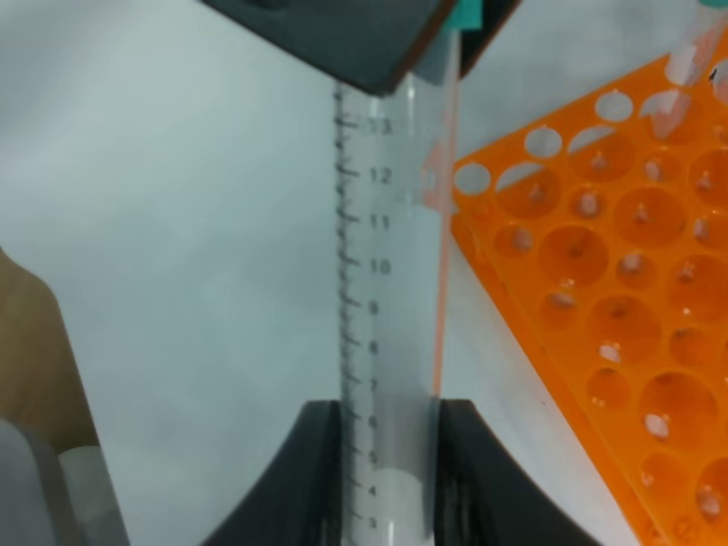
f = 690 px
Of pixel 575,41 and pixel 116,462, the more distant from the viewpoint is pixel 575,41.
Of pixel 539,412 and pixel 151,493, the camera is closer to pixel 151,493.
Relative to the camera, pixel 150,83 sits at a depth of 349 mm.
